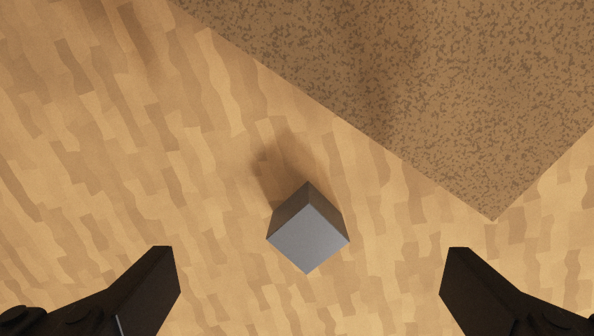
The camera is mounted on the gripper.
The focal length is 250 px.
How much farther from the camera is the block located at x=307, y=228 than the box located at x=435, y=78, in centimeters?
2.0 cm

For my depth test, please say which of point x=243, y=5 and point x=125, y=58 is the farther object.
point x=125, y=58

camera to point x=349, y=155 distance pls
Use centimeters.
14.5 cm

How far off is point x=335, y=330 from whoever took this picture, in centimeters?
18.6 cm

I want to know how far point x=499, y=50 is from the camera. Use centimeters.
10.1 cm

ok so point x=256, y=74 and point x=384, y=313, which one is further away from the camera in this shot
point x=384, y=313

